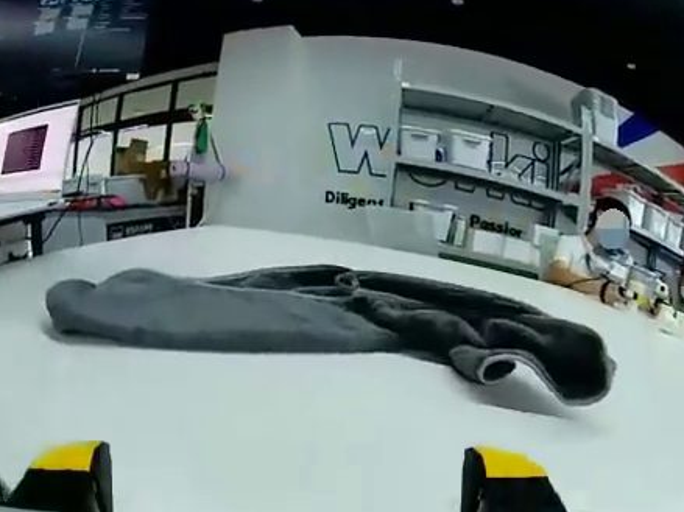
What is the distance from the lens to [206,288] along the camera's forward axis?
385 millimetres

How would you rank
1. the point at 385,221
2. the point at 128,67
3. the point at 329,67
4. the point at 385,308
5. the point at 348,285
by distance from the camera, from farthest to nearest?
the point at 329,67 > the point at 385,221 > the point at 128,67 > the point at 348,285 > the point at 385,308

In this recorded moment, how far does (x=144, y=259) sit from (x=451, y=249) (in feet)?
6.731

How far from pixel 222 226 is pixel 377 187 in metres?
1.802

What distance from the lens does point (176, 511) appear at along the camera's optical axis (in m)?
0.113

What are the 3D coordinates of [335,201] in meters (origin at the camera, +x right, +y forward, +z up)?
(-0.048, 2.917, 0.487)

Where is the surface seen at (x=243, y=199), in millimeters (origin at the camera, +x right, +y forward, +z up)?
(-889, 2908, 531)

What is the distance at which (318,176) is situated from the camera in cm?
289.3

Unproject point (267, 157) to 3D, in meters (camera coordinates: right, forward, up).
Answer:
(-0.651, 2.841, 0.904)

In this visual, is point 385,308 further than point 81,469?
Yes

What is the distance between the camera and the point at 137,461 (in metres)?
0.137

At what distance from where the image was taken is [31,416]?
0.428ft

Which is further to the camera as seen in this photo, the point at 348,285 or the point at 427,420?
the point at 348,285

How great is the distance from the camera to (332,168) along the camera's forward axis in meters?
2.870

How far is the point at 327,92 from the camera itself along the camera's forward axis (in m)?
2.764

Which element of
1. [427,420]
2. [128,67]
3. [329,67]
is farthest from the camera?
[329,67]

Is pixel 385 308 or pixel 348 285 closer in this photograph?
pixel 385 308

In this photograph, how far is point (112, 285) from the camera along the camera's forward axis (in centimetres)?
32.2

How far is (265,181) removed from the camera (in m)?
2.879

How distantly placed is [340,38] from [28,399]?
133.32 inches

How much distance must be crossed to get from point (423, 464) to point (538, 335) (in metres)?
0.188

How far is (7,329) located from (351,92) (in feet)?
9.892

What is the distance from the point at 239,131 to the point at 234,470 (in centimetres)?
306.4
